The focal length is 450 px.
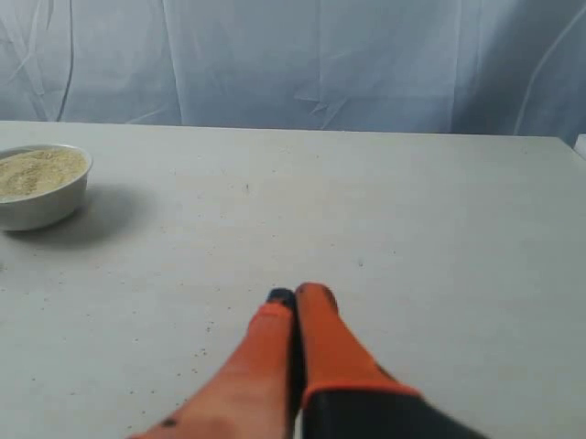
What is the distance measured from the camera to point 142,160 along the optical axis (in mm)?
588

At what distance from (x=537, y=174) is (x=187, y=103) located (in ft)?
1.82

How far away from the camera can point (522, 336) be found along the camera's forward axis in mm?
349

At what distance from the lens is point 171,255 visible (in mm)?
425

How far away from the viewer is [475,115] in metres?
0.76

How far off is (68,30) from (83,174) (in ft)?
1.39

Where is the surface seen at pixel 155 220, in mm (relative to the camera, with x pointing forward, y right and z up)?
(472, -143, -21)

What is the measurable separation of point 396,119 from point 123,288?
0.55 metres

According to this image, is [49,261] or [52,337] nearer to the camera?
[52,337]

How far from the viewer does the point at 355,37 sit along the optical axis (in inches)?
27.92

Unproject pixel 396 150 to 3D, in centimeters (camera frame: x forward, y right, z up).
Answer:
(62.6, 14.5, 7.0)

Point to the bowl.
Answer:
(40, 202)

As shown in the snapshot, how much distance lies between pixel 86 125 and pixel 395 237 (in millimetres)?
497

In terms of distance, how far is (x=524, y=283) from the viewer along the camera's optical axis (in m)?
0.40

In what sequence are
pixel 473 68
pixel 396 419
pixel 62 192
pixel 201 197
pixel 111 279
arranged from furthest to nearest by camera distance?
pixel 473 68, pixel 201 197, pixel 62 192, pixel 111 279, pixel 396 419

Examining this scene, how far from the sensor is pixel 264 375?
7.7cm

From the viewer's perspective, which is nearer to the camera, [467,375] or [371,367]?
[371,367]

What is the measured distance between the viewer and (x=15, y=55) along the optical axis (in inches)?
30.40
